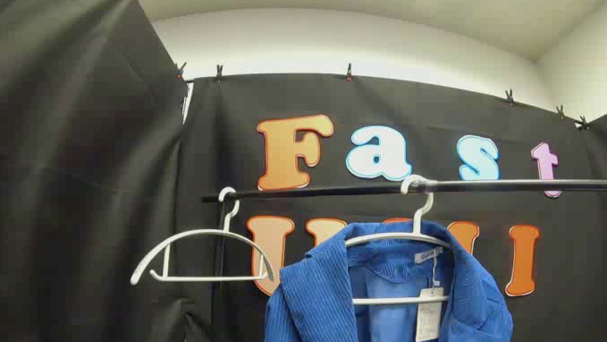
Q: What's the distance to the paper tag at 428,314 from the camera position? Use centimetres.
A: 32.5 cm
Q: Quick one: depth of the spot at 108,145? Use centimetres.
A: 61.5 cm
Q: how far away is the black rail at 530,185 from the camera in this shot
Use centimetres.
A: 30.8 cm
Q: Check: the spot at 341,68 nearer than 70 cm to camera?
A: No
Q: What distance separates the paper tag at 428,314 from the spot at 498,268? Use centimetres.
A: 66.2 cm
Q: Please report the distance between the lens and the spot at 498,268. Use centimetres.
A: 75.4 cm
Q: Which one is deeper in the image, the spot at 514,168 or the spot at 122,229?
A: The spot at 514,168
